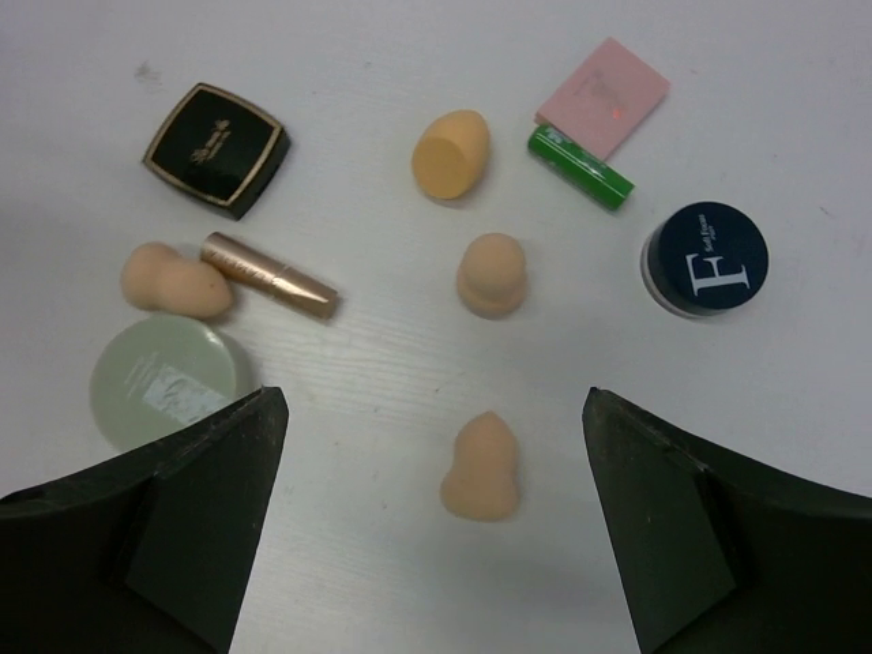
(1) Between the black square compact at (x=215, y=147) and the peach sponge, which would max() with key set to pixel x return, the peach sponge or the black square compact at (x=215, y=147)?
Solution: The peach sponge
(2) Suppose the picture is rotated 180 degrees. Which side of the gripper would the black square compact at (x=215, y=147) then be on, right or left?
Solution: Right
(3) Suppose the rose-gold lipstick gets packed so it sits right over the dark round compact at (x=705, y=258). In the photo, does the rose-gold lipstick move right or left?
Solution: Right
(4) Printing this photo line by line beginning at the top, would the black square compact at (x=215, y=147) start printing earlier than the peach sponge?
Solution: Yes
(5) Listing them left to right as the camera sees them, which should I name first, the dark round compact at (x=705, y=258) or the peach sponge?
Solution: The peach sponge
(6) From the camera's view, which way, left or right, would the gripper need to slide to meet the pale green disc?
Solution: Left
